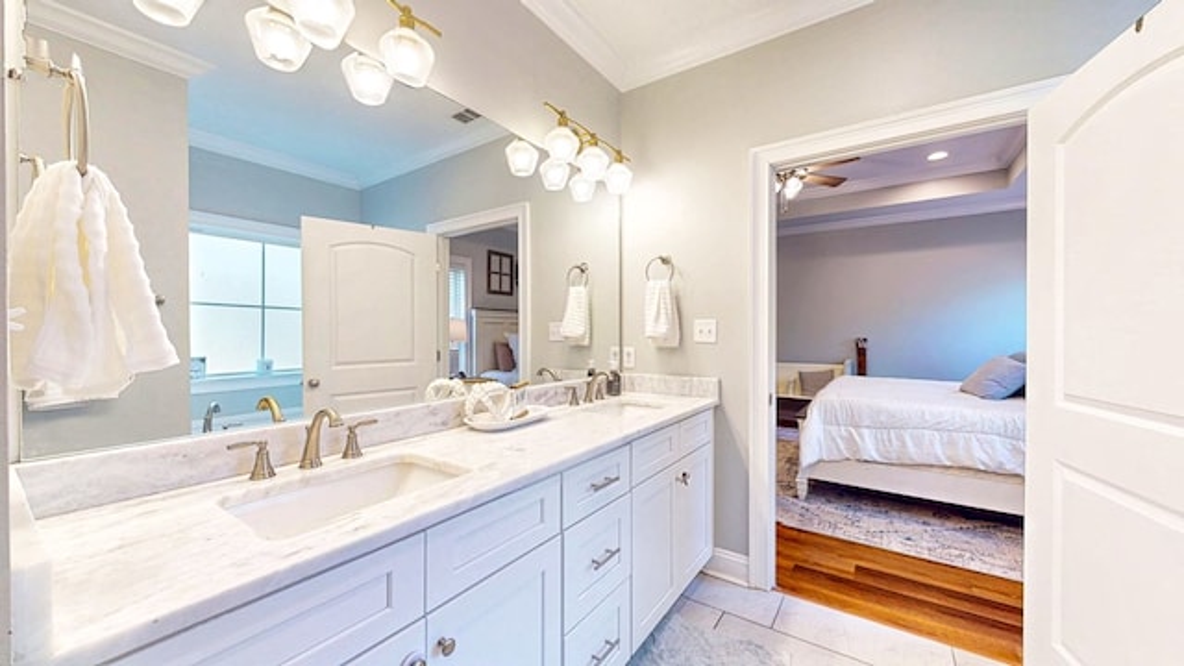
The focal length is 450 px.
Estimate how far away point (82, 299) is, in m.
0.689
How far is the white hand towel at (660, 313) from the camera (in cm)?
226.2
